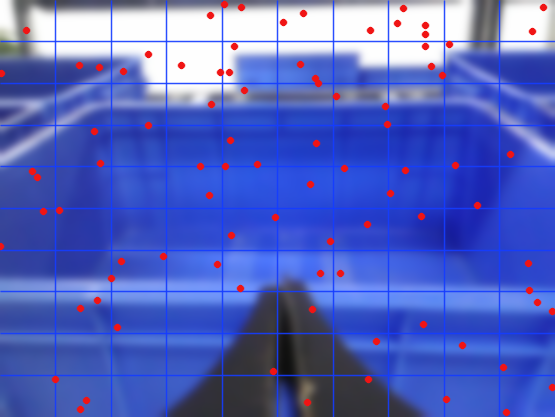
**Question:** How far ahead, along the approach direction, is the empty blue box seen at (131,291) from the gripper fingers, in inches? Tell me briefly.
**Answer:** Close to 2.5 in.

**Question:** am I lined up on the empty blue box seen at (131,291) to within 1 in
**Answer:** No

